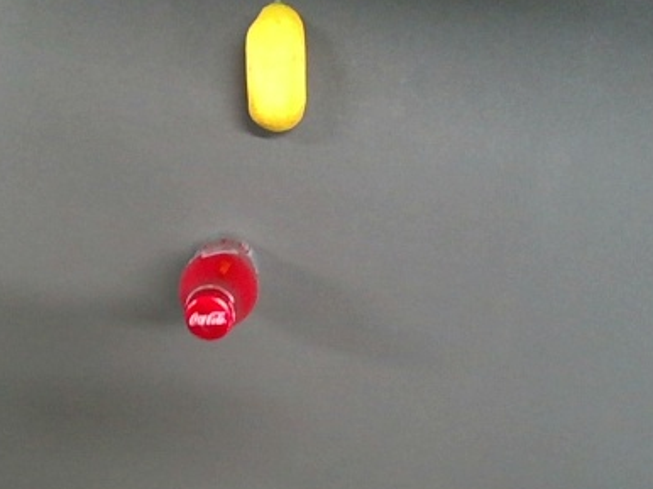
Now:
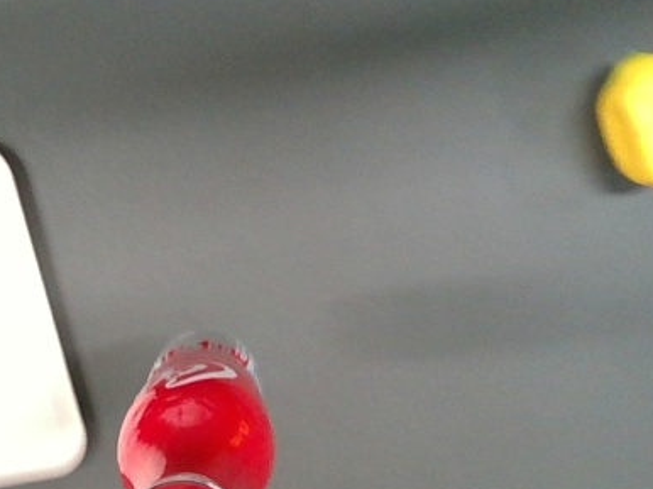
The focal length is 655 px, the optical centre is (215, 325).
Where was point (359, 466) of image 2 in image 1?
out of view
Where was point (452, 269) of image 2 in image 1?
[92, 154]
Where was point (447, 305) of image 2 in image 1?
[80, 185]
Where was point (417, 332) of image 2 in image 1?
[48, 201]
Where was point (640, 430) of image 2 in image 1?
[222, 366]
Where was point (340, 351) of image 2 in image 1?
out of view
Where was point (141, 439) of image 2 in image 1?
out of view
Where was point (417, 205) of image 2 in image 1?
[76, 82]
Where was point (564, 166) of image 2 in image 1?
[211, 95]
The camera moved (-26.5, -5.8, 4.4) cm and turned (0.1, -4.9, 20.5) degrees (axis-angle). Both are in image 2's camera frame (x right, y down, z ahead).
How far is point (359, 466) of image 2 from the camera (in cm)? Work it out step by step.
Same point in image 1: out of view, so can't triangulate
Depth by eye ≈ 51.7 cm
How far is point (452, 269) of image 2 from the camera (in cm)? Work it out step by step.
Same point in image 1: (92, 154)
Lens distortion: small
With the camera's turn undone = (92, 154) rotated by (-0.1, 4.9, -20.5) degrees = (97, 201)
Shift in x = 97 - 452 = -355 px
Pixels from centre = 97 - 215 = -118 px
Depth = (focal length · move right - pixels from centre · move ahead) / shift = (655 · (-26.5) - (-118) · 4.4) / (-355) = (-17357.5 - (-519.2)) / (-355) = -16838.3 / (-355) = 47.4 cm
